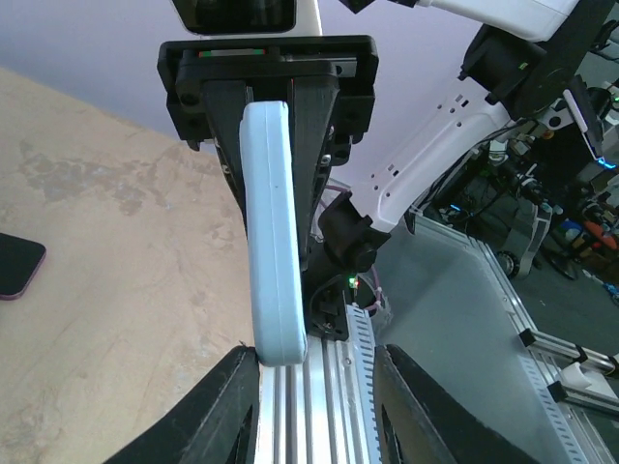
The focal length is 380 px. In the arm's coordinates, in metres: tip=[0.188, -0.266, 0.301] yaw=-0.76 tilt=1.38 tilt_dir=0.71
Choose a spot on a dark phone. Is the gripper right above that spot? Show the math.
Dark phone: at (22, 255)
Going straight down, the gripper lands: below the image
Gap right in the image ≈ -0.191 m
Gap up in the image ≈ 0.227 m
Image right, in the arm's axes = (cos(yaw), sin(yaw)) = (cos(-0.76), sin(-0.76)) = (0.725, -0.689)
Image up, in the arm's axes = (-sin(yaw), cos(yaw)) = (0.689, 0.725)
Move = gap right × image right + gap up × image up = -0.191 × (0.725, -0.689) + 0.227 × (0.689, 0.725) = (0.018, 0.296) m
Goal = tip + move = (0.188, -0.266) + (0.018, 0.296) = (0.206, 0.030) m
Distance to move = √(0.018² + 0.296²) = 0.297 m
Lined up (within 0.02 m)? 0.297 ≥ 0.02, so no
